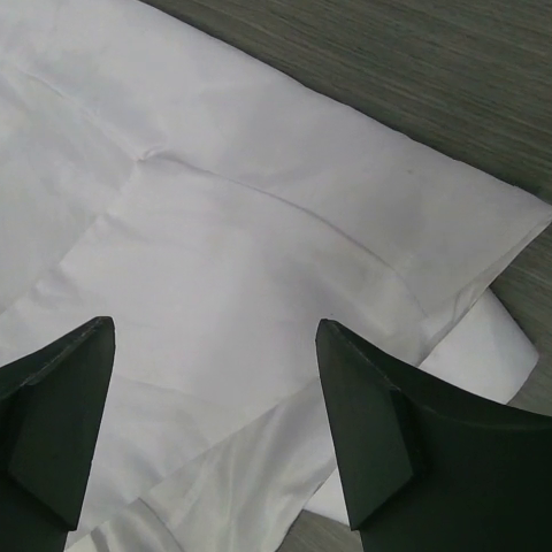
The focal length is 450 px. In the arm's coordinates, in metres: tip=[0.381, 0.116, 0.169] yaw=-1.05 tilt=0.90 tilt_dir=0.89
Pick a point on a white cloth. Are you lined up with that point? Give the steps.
White cloth: at (73, 161)
Going straight down, the gripper lands at: (304, 296)
Error right in the picture: about -0.185 m
Error up in the picture: about 0.094 m
Picture right, in the arm's axes = (cos(yaw), sin(yaw)) = (cos(-1.05), sin(-1.05)) = (0.498, -0.867)
Picture up, in the arm's axes = (-sin(yaw), cos(yaw)) = (0.867, 0.498)
Move = error right * picture right + error up * picture up = -0.185 * (0.498, -0.867) + 0.094 * (0.867, 0.498) = (-0.011, 0.207) m
Goal = tip + move = (0.381, 0.116) + (-0.011, 0.207) = (0.370, 0.323) m
Length of the move = sqrt((-0.011)^2 + 0.207^2) = 0.207 m
Lined up (within 0.02 m)? 0.207 >= 0.02, so no
